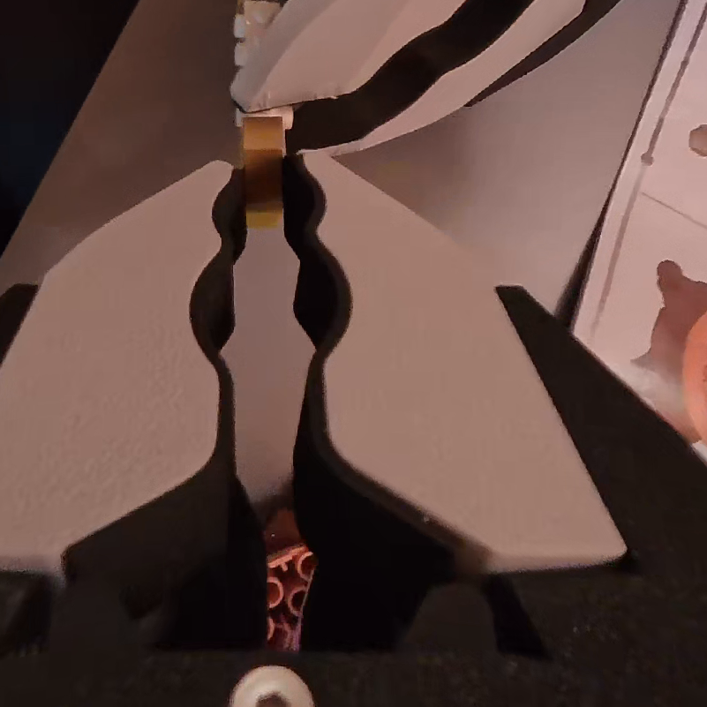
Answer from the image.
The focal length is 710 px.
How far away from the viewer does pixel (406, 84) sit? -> 0.154 meters.
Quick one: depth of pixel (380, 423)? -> 0.078 meters.
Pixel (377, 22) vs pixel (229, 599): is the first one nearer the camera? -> Yep.
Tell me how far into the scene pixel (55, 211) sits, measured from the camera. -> 0.209 meters.
